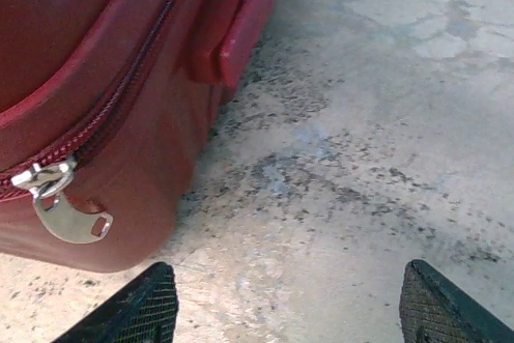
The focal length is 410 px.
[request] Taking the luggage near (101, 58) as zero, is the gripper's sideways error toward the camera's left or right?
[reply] right
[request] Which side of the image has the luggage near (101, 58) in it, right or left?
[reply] left
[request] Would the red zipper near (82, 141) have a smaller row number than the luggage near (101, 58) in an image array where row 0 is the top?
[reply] no
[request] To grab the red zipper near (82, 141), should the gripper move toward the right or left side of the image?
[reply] left
